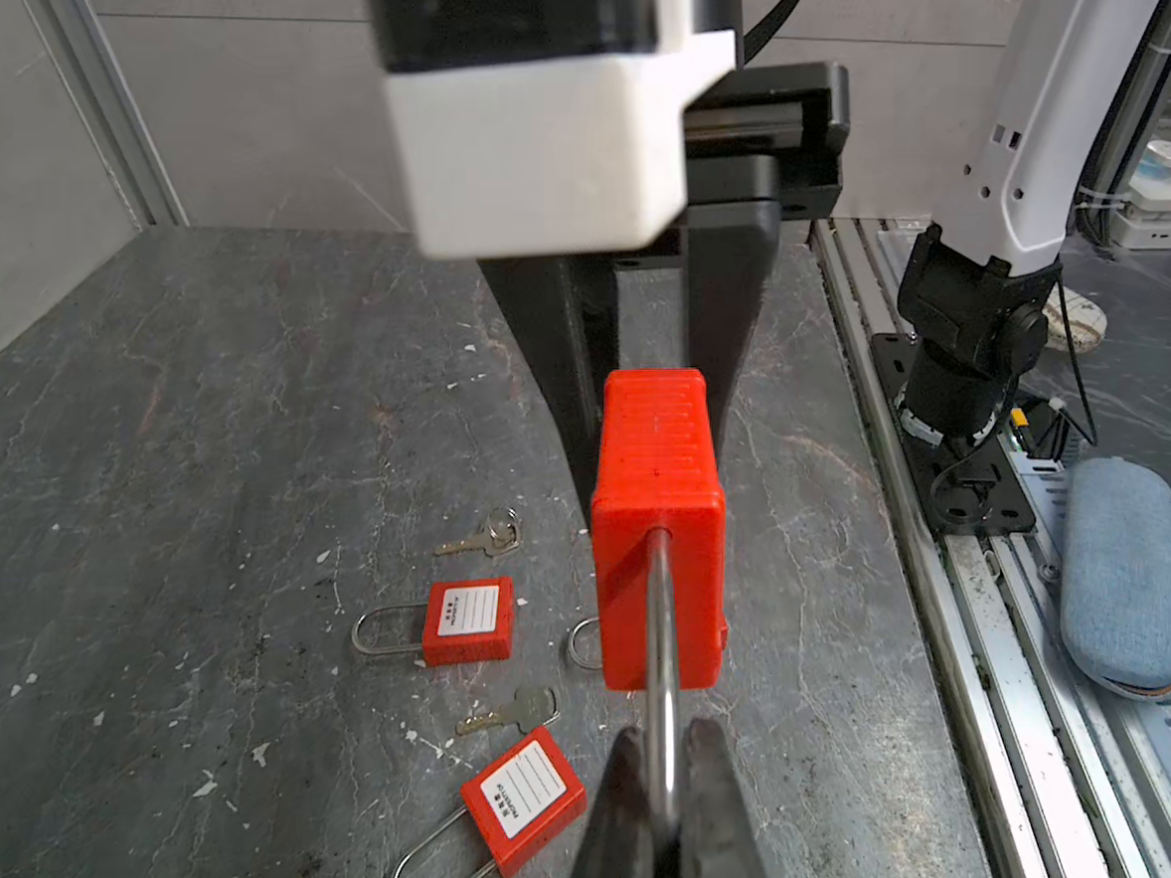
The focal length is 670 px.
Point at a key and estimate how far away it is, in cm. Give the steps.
Pixel: (495, 539)
Opposite edges: (448, 555), (518, 522)
Size in the image = √((518 - 448)² + (555 - 522)²) = 77 px
Real size ≈ 4.7 cm
Distance = focal length · real size / size in the image = 670 · 4.7 / 77 = 40.9 cm
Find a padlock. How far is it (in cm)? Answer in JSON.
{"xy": [522, 800], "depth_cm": 30.3}
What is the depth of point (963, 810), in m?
0.323
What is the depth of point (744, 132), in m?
0.146
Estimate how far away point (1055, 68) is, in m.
0.334
